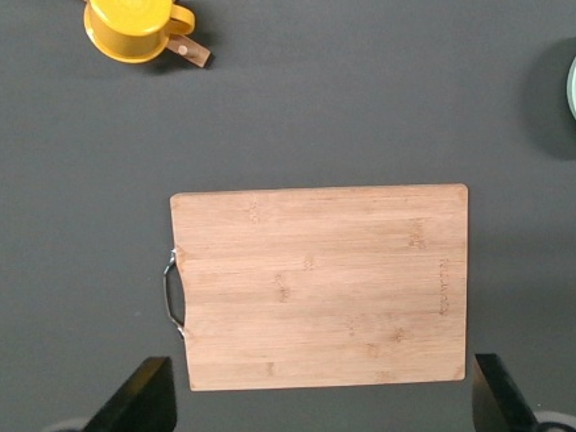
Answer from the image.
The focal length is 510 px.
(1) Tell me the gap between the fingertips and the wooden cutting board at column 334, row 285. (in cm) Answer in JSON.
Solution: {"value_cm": 42.5}
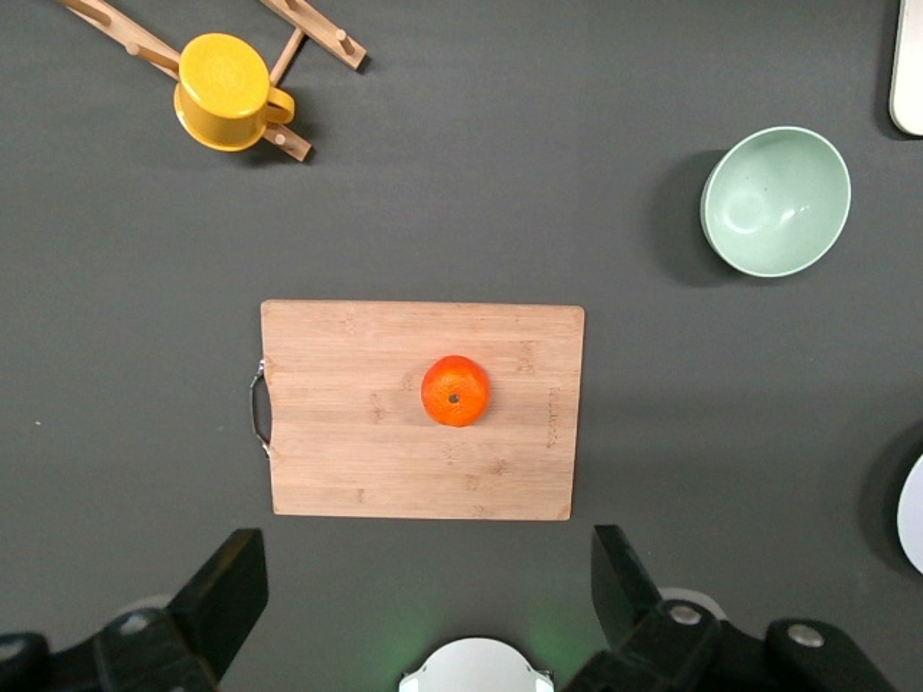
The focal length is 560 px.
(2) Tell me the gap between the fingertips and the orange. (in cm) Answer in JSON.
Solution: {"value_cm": 37.1}
